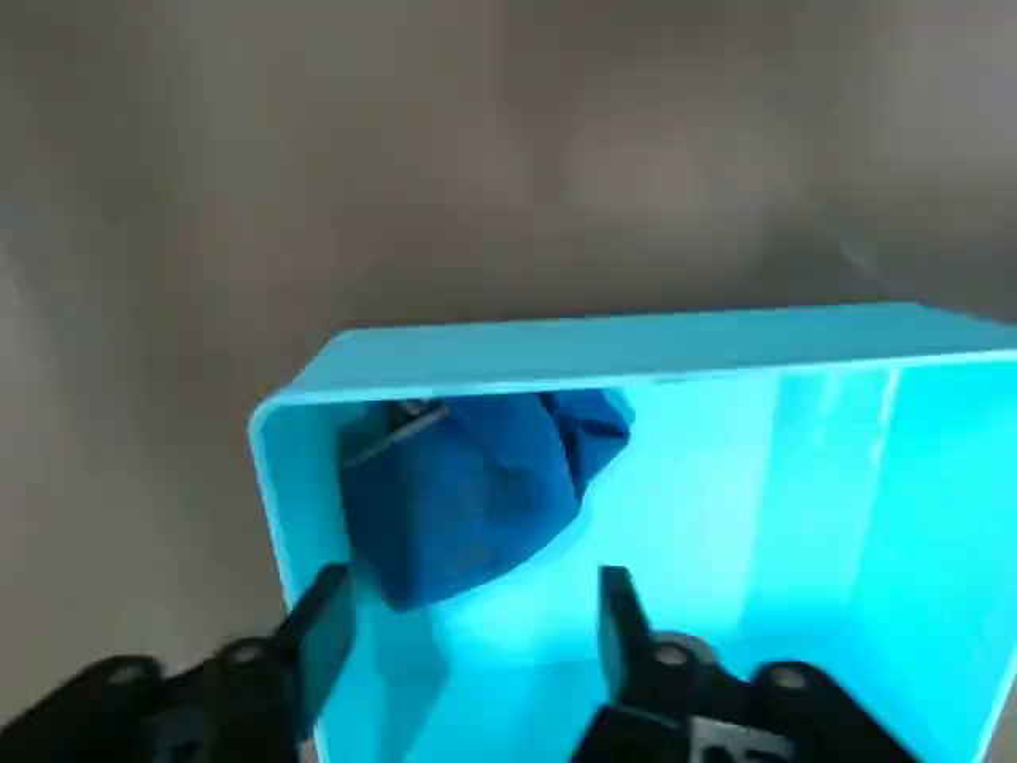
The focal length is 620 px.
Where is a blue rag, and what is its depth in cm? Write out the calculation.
Position in the image: (474, 484)
Edge pixels: (359, 556), (611, 402)
Apparent size = sqrt((611 - 359)^2 + (556 - 402)^2) = 295 px
True size ≈ 14.5 cm
Depth = focal length * true size / apparent size = 620 * 14.5 / 295 = 30.5 cm
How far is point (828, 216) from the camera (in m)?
0.300
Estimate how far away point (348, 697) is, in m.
0.284
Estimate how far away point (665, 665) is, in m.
0.100
